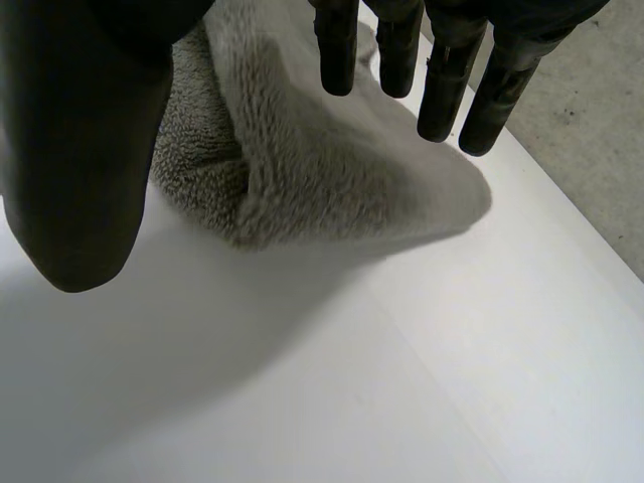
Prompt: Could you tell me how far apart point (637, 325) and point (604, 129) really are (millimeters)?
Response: 276

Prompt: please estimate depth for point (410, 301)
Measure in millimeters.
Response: 289

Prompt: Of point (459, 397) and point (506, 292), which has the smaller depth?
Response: point (459, 397)

